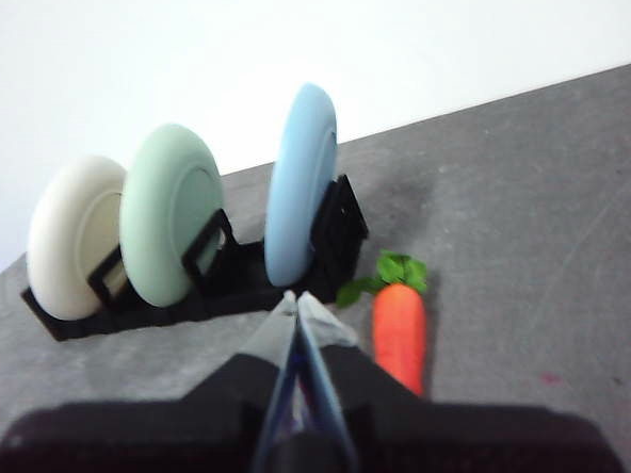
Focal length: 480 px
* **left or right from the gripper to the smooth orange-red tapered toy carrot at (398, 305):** right
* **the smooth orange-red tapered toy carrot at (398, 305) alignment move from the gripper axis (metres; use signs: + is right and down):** [0.08, 0.13]
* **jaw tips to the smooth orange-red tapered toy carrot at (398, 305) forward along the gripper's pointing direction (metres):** 0.20
